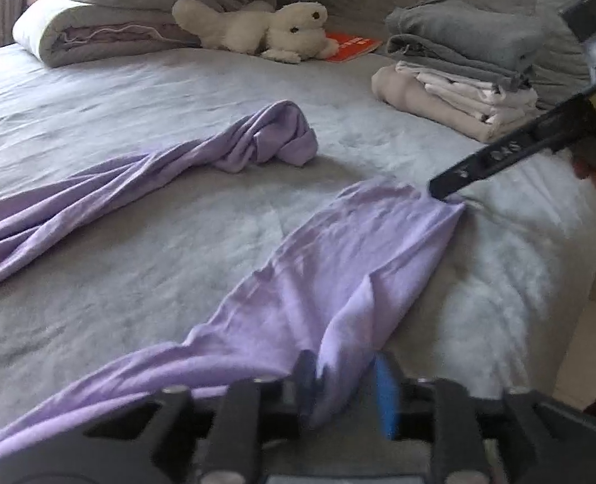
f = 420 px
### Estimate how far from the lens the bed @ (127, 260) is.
223 millimeters

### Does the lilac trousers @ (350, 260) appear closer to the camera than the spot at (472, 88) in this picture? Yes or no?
Yes

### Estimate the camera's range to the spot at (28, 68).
713 millimeters

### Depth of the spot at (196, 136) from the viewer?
385 millimeters

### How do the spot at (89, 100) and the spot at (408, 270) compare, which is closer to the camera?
The spot at (408, 270)

